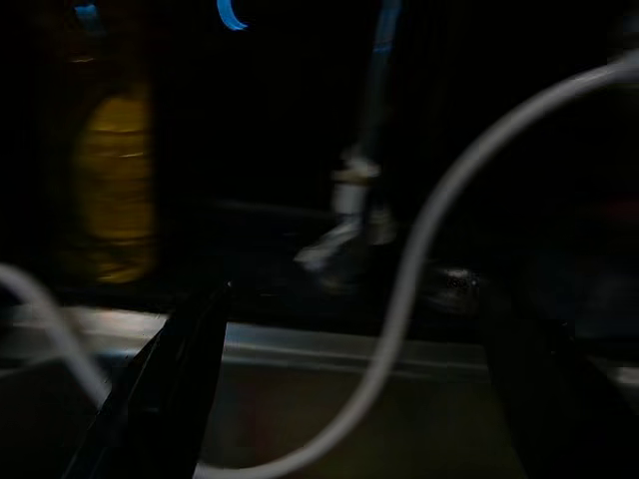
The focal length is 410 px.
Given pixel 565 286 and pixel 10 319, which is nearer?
pixel 10 319

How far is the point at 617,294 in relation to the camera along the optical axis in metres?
0.329

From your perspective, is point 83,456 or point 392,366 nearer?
point 83,456

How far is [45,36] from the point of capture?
26.4 centimetres

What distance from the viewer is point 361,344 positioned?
1.049 ft

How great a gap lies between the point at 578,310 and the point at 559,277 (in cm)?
3.1

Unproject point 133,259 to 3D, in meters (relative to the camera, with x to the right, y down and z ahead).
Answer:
(-0.151, 0.023, 0.325)

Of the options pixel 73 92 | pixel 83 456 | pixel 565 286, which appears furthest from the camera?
pixel 565 286

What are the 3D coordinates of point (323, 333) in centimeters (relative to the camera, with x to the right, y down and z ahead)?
(0.4, 8.2, 32.0)

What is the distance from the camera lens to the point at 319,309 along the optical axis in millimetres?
327

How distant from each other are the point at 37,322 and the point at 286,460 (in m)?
0.209

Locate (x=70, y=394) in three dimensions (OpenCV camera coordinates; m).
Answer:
(-0.178, 0.117, 0.285)

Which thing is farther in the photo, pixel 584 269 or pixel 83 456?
pixel 584 269

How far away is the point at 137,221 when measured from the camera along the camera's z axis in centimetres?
31.8

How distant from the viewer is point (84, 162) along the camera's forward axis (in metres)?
0.310

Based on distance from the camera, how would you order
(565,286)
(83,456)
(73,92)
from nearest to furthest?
(83,456)
(73,92)
(565,286)

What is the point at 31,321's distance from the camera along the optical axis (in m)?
0.290

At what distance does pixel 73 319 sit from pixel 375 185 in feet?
0.783

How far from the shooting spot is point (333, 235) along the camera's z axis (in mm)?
293

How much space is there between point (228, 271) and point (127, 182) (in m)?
0.108

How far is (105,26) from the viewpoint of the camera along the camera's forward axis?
260 mm

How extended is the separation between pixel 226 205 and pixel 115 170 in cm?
9.5

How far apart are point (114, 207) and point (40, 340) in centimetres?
10.8
